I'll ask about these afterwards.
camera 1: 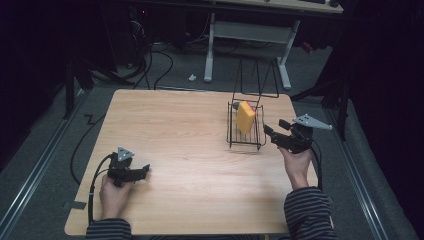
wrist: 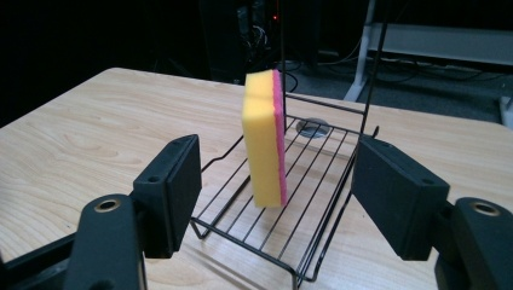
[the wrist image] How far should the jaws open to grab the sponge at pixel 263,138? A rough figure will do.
1 inch.
